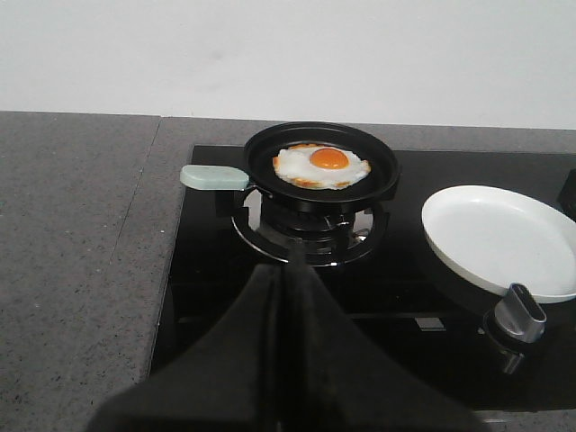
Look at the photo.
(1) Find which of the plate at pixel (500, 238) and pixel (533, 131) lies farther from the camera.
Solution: pixel (533, 131)
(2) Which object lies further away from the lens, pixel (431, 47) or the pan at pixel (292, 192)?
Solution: pixel (431, 47)
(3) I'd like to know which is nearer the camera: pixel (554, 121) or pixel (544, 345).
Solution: pixel (544, 345)
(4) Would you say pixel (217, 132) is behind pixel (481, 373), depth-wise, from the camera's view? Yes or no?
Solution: yes
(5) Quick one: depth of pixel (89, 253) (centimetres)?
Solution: about 45.4 cm
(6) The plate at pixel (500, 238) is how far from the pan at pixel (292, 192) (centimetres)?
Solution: about 26.2 cm
